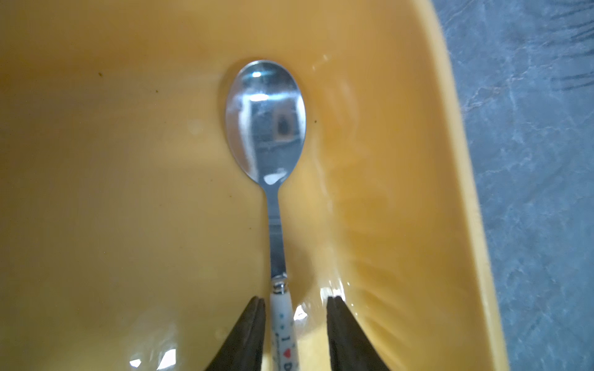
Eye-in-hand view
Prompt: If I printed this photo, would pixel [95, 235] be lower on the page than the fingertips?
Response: no

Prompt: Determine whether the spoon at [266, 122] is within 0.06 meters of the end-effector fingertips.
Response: no

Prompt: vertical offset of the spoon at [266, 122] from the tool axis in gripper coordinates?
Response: 0.070 meters up

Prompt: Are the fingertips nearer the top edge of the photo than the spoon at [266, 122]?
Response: no

